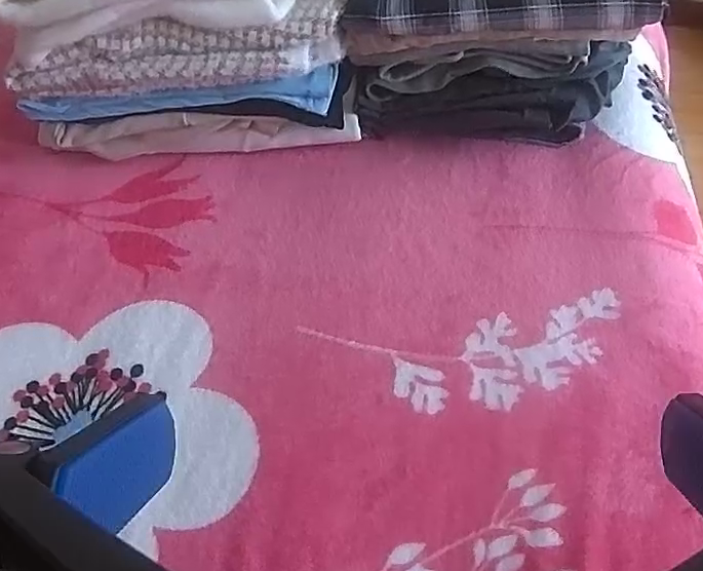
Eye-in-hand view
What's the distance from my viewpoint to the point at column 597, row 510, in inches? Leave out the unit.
18.0
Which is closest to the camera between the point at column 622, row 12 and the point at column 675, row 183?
point at column 622, row 12
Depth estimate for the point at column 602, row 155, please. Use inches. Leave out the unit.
25.2
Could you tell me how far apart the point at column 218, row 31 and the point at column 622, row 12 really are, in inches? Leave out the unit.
12.4
